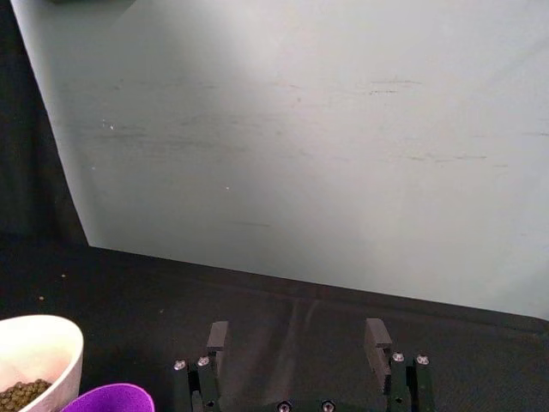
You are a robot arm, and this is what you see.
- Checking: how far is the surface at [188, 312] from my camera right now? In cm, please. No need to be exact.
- 43 centimeters
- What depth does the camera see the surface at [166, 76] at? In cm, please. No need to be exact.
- 78 centimeters
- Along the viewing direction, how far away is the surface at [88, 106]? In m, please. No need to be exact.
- 0.87 meters
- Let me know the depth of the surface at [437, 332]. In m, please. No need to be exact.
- 0.40 meters
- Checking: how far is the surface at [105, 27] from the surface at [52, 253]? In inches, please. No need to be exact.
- 21 inches
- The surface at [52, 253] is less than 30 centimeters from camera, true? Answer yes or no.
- No
